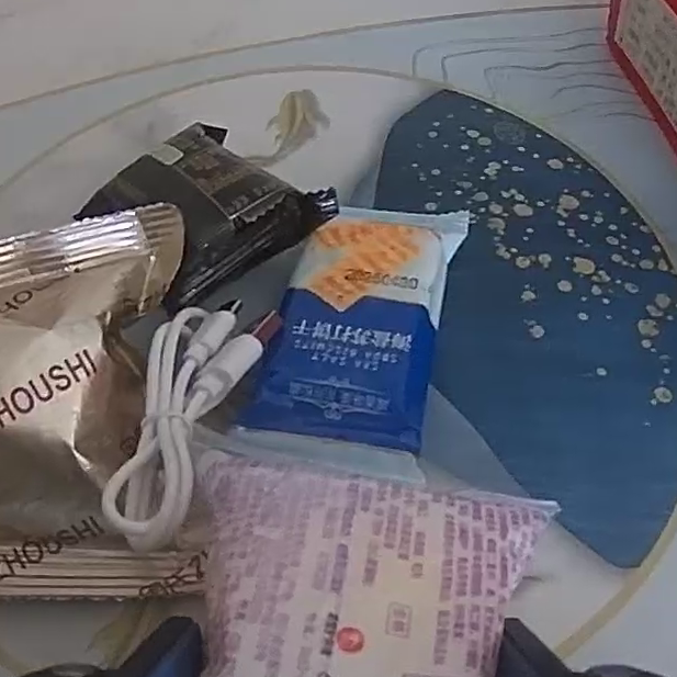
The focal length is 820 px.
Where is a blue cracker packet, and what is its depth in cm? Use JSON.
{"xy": [361, 343], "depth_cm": 21.0}
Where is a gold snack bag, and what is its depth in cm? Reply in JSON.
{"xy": [4, 398], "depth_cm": 17.6}
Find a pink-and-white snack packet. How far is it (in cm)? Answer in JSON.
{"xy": [367, 607], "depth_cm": 13.1}
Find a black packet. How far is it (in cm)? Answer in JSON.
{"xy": [218, 201], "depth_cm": 21.7}
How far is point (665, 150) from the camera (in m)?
0.274
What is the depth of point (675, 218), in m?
0.255
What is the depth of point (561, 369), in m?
0.224
